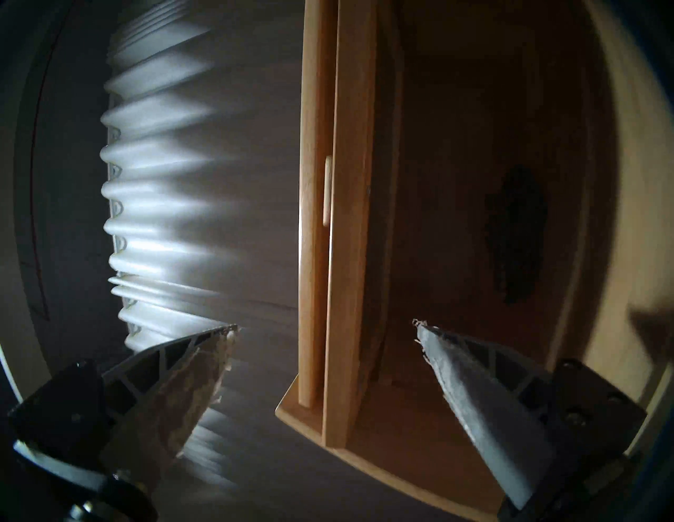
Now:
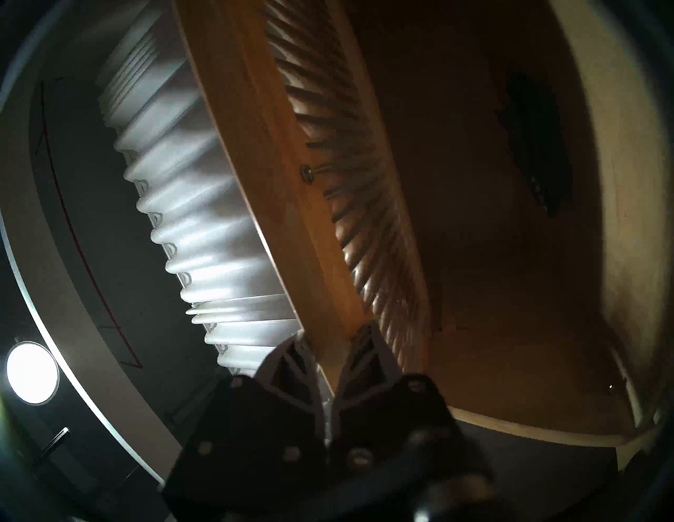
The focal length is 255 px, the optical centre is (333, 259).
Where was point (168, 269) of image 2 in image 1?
[106, 227]
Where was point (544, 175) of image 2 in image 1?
[512, 268]
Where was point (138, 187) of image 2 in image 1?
[110, 134]
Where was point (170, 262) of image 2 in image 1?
[111, 222]
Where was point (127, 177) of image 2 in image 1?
[103, 120]
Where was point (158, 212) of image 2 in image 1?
[119, 166]
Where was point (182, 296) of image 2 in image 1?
[111, 261]
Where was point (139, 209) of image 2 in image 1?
[102, 156]
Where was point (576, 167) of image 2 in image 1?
[544, 271]
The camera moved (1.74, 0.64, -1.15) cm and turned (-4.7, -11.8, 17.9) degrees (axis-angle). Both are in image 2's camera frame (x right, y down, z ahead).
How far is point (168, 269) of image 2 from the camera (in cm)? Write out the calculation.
Same point in image 1: (106, 227)
Lens distortion: too large to triangulate
Depth ~ 171.9 cm
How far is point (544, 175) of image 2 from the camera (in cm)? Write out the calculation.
Same point in image 1: (512, 268)
Lens distortion: too large to triangulate
Depth ~ 19.7 cm
